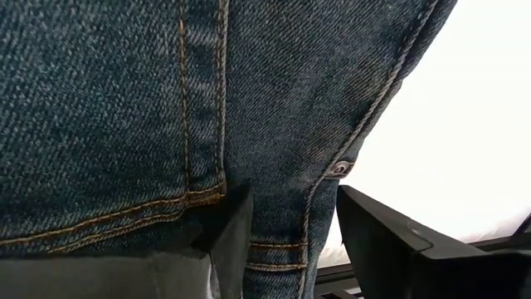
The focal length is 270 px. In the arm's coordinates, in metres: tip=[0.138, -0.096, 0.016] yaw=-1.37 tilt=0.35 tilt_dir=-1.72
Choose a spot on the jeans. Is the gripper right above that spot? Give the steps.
Jeans: pixel (177, 100)
Going straight down, the gripper lands at: (289, 194)
Gap right in the image ≈ -0.039 m
Gap up in the image ≈ 0.045 m
Image right, in the arm's axes = (cos(yaw), sin(yaw)) = (cos(-1.37), sin(-1.37)) = (0.199, -0.980)
Image up, in the arm's axes = (-sin(yaw), cos(yaw)) = (0.980, 0.199)
Move = gap right * image right + gap up * image up = -0.039 * (0.199, -0.980) + 0.045 * (0.980, 0.199) = (0.036, 0.047) m
New position = tip + move = (0.138, -0.096) + (0.036, 0.047) = (0.174, -0.049) m
Distance to move = sqrt(0.036^2 + 0.047^2) = 0.059 m
Lined up (within 0.02 m)? 0.059 >= 0.02, so no
